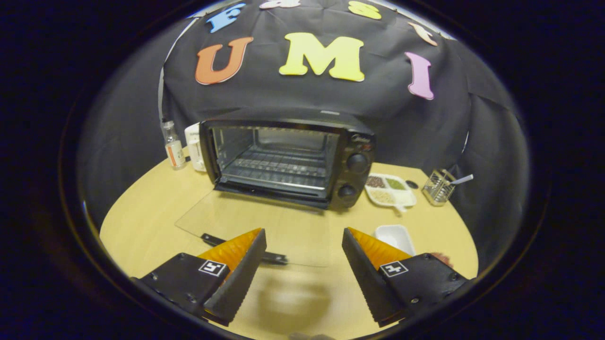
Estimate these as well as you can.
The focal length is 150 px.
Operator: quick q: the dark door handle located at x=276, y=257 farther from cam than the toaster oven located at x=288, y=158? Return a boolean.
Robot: false
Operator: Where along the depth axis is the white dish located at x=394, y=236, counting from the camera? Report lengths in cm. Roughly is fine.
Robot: 23
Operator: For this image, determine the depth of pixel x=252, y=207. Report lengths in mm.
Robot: 312
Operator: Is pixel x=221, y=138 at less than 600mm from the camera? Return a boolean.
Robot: true
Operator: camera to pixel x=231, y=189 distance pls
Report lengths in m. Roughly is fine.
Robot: 0.31
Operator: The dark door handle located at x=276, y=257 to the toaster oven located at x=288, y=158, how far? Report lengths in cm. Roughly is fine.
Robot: 31
